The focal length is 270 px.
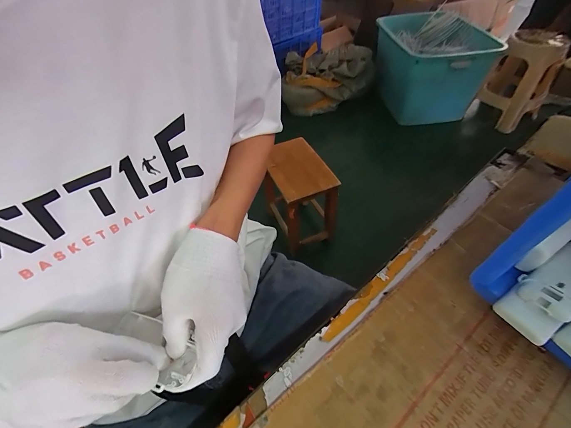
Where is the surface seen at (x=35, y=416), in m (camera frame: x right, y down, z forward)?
(-0.159, 0.128, 0.173)

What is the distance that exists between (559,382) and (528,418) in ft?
0.155

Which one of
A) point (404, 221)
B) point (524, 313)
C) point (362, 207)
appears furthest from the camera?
point (362, 207)

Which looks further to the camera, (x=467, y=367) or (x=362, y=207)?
(x=362, y=207)

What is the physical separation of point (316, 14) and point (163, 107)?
184.8cm

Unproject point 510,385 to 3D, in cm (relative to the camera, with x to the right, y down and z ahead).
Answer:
(21.2, 16.1, 25.6)

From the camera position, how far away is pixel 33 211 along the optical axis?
168 millimetres

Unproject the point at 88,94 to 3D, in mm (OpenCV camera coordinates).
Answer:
(-120, -72, 165)

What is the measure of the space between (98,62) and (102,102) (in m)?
0.023

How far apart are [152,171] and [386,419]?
0.295 metres

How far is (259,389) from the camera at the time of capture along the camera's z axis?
27.4cm

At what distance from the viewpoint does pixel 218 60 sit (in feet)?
0.780

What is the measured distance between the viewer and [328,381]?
0.269 metres

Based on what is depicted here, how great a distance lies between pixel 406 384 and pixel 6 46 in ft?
1.251

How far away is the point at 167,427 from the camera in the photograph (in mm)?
361

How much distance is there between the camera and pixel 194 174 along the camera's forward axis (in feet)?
0.776

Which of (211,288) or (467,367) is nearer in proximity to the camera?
(211,288)

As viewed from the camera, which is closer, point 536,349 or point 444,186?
point 536,349

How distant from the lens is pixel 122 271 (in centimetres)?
23.2

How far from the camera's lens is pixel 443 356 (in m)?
0.277

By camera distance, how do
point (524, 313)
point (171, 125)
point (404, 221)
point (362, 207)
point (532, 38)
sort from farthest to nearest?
1. point (362, 207)
2. point (404, 221)
3. point (532, 38)
4. point (524, 313)
5. point (171, 125)

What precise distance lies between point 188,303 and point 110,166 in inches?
4.74

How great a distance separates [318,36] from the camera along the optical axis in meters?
1.686
